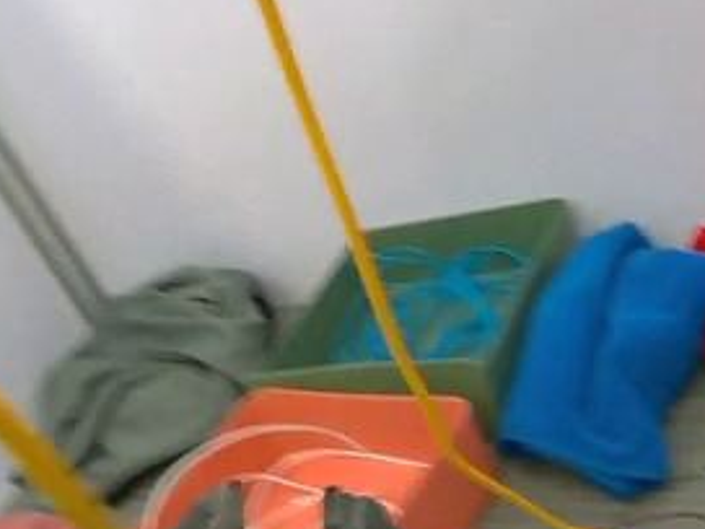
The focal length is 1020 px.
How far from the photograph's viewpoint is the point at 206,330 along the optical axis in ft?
2.66

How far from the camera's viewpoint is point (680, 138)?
67.9 cm

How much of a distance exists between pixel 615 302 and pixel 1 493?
59.8 centimetres

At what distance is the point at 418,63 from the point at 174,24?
198 mm

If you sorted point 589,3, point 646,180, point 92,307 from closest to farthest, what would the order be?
point 589,3, point 646,180, point 92,307

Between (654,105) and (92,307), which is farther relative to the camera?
(92,307)

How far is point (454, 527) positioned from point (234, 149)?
0.41 meters

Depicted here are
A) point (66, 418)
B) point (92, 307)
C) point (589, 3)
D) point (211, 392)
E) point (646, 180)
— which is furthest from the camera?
point (92, 307)

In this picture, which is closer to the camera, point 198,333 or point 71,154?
point 198,333

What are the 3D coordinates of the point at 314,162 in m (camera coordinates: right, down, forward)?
(-0.030, -0.079, 0.817)

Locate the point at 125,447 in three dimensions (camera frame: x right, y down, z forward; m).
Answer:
(-0.179, 0.144, 0.783)

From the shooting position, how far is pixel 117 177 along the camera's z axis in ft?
3.02

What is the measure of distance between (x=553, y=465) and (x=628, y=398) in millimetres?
69

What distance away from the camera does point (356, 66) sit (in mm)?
750

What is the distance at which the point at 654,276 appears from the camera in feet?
1.97

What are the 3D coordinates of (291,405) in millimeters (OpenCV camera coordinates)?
(-41, 95, 674)

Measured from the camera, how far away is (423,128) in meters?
0.76

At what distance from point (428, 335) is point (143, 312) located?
0.27 metres

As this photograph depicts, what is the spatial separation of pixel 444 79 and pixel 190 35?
0.20 metres

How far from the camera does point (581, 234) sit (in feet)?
2.46

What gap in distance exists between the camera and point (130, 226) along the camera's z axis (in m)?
0.95

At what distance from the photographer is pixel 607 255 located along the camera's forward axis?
25.77 inches
